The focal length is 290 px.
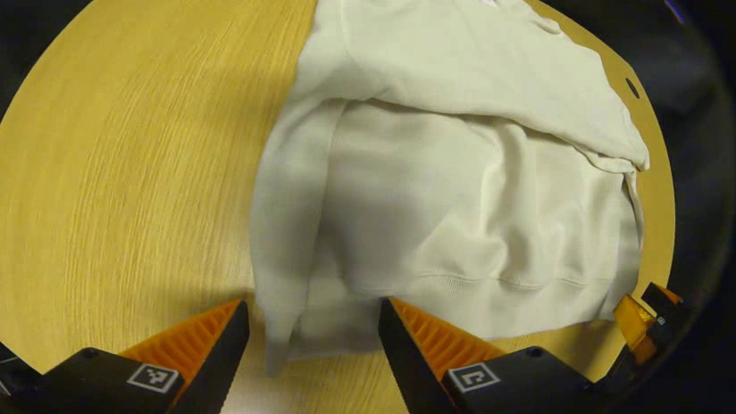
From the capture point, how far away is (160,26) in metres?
0.13

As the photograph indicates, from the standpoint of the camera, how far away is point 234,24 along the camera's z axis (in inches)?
5.73

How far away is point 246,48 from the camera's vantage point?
147 millimetres

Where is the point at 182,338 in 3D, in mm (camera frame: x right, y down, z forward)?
(-65, 58, 79)

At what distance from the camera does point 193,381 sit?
0.06 m

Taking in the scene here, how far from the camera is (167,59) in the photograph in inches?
5.28

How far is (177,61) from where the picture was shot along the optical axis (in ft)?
0.45

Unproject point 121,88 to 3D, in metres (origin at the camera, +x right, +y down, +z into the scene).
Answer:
(-0.167, -0.093, 0.126)

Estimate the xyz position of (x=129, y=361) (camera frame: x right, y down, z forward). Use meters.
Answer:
(-0.070, 0.058, 0.052)

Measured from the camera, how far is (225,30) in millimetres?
144

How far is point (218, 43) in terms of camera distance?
143 mm

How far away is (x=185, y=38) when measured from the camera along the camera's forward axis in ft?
0.45
